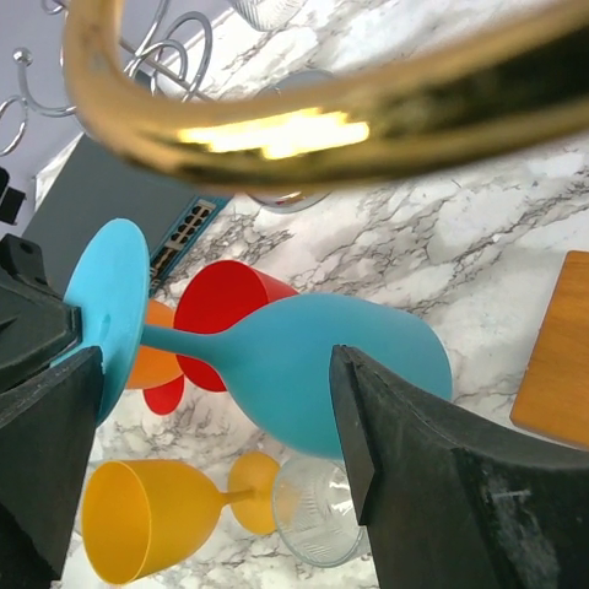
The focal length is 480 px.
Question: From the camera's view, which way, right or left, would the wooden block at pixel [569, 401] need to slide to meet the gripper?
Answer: left

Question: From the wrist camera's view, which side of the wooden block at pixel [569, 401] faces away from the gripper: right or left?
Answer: right

